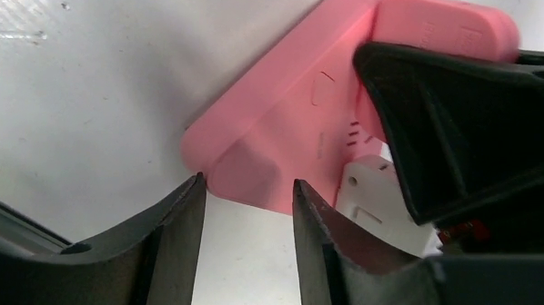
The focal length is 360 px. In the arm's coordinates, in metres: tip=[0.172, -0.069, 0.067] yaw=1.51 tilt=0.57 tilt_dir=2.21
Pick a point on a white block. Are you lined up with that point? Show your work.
White block: at (374, 195)
Where the gripper would land: (240, 173)
Error right in the image ≈ 0.069 m
Error up in the image ≈ -0.026 m
Image right, in the arm's axes = (cos(yaw), sin(yaw)) = (cos(1.51), sin(1.51)) = (0.061, 0.998)
Image up, in the arm's axes = (-sin(yaw), cos(yaw)) = (-0.998, 0.061)
Move = error right × image right + error up × image up = 0.069 × (0.061, 0.998) + (-0.026) × (-0.998, 0.061) = (0.030, 0.067) m
Target = tip + move = (0.172, -0.069) + (0.030, 0.067) = (0.202, -0.002) m
Distance to move = √(0.030² + 0.067²) = 0.073 m
Lined up (within 0.02 m)? 0.073 ≥ 0.02, so no
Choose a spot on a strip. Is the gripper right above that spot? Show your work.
Strip: at (283, 122)
Where the gripper would land: (240, 173)
Error right in the image ≈ 0.023 m
Error up in the image ≈ 0.018 m
Image right, in the arm's axes = (cos(yaw), sin(yaw)) = (cos(1.51), sin(1.51)) = (0.061, 0.998)
Image up, in the arm's axes = (-sin(yaw), cos(yaw)) = (-0.998, 0.061)
Move = error right × image right + error up × image up = 0.023 × (0.061, 0.998) + 0.018 × (-0.998, 0.061) = (-0.017, 0.024) m
Target = tip + move = (0.172, -0.069) + (-0.017, 0.024) = (0.155, -0.045) m
Distance to move = √((-0.017)² + 0.024²) = 0.029 m
Lined up (within 0.02 m)? 0.029 ≥ 0.02, so no
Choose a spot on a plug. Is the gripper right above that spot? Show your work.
Plug: at (442, 27)
Where the gripper would land: (240, 173)
Error right in the image ≈ 0.083 m
Error up in the image ≈ 0.059 m
Image right, in the arm's axes = (cos(yaw), sin(yaw)) = (cos(1.51), sin(1.51)) = (0.061, 0.998)
Image up, in the arm's axes = (-sin(yaw), cos(yaw)) = (-0.998, 0.061)
Move = error right × image right + error up × image up = 0.083 × (0.061, 0.998) + 0.059 × (-0.998, 0.061) = (-0.054, 0.086) m
Target = tip + move = (0.172, -0.069) + (-0.054, 0.086) = (0.118, 0.017) m
Distance to move = √((-0.054)² + 0.086²) = 0.102 m
Lined up (within 0.02 m)? 0.102 ≥ 0.02, so no
